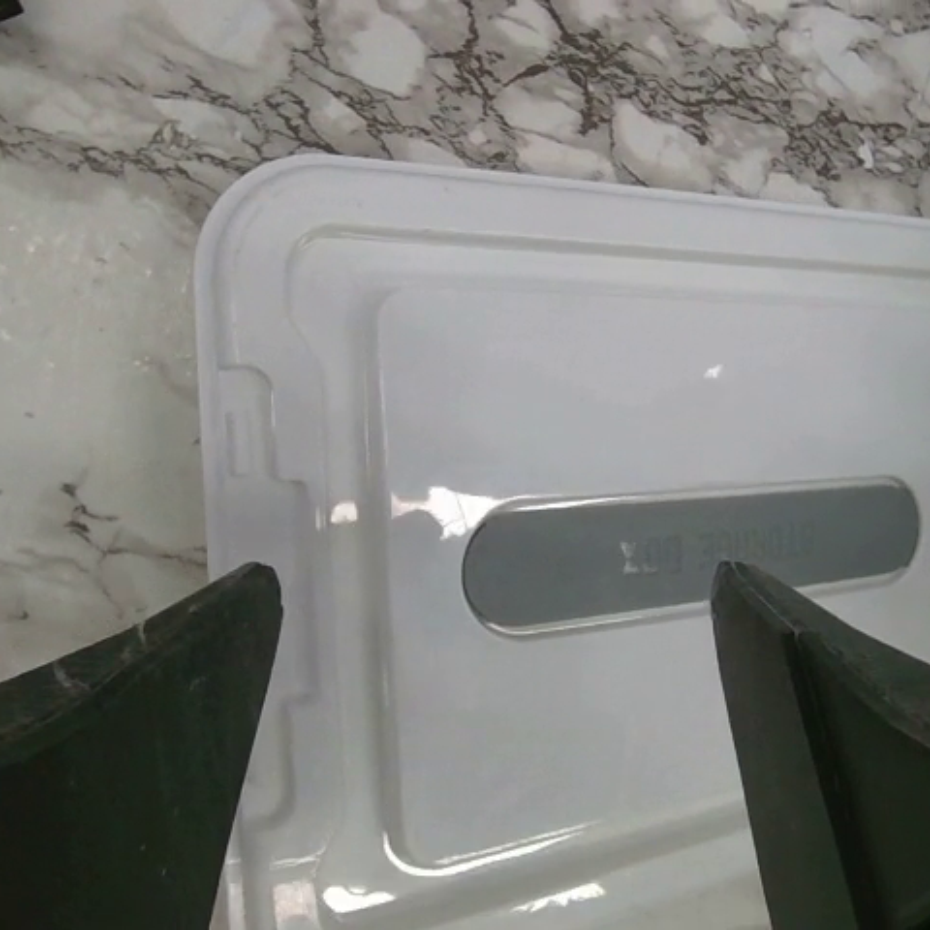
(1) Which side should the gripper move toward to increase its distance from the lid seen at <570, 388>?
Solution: left
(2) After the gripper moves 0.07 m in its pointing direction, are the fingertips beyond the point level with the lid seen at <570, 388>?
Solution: nope
